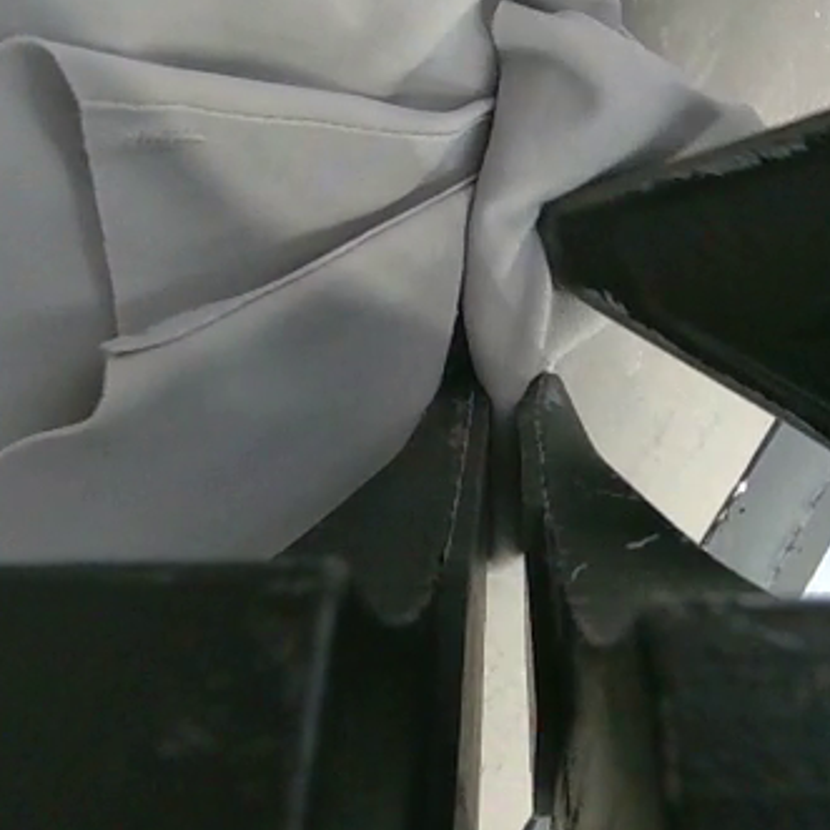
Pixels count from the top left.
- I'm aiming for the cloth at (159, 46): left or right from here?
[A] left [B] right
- [A] left
